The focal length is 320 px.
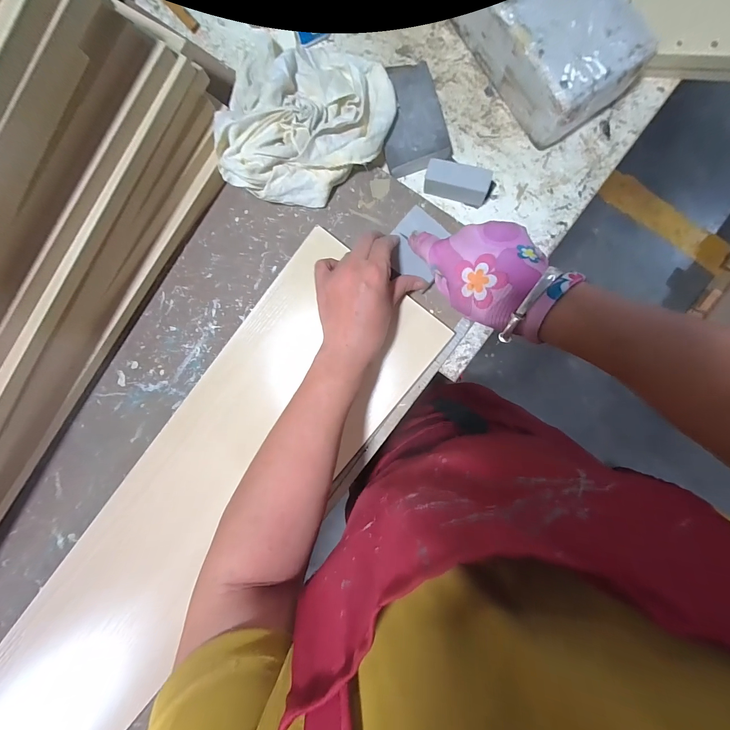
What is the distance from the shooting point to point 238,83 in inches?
13.72

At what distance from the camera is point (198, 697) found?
0.160 metres

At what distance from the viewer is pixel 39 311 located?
295 mm

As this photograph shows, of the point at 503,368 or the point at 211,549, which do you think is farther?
the point at 503,368

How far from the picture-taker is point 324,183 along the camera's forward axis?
1.159ft

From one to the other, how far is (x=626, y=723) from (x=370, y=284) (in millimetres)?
280

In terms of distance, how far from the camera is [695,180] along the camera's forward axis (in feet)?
3.946

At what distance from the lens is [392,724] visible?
0.122 meters

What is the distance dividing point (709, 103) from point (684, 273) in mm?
559

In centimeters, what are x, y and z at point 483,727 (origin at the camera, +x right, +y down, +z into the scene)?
(4.4, 13.4, 11.9)

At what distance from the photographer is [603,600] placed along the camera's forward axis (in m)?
0.136

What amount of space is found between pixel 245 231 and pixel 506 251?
0.301 m

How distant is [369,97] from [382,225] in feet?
0.450

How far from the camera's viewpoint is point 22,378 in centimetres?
32.1

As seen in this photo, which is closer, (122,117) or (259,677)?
(259,677)

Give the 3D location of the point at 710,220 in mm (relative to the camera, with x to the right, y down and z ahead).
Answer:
(1314, -548, 1223)

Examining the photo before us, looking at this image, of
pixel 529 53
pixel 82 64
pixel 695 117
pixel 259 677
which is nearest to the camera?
pixel 259 677

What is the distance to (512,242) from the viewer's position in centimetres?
24.8

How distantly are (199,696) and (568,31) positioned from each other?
570 mm

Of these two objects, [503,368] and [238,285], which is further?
[503,368]

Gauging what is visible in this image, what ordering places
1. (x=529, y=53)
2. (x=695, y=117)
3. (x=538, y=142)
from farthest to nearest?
(x=695, y=117)
(x=538, y=142)
(x=529, y=53)

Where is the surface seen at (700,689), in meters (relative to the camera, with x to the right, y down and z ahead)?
(0.112, 0.108, 0.108)

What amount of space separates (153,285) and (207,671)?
38.0 cm
